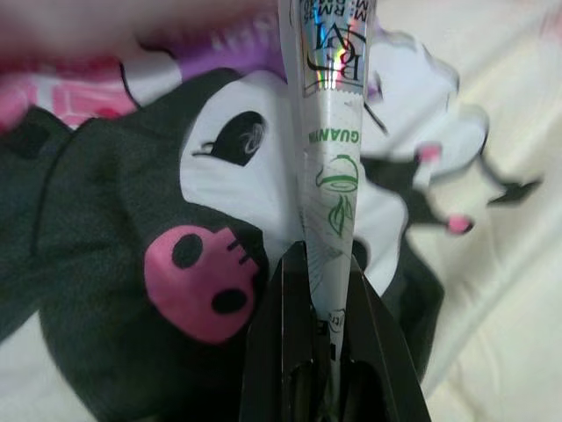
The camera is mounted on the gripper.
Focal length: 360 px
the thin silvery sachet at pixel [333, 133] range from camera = 6.8 centimetres
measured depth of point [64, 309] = 10.0 centimetres
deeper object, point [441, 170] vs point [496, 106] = point [496, 106]
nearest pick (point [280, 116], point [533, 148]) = point [280, 116]
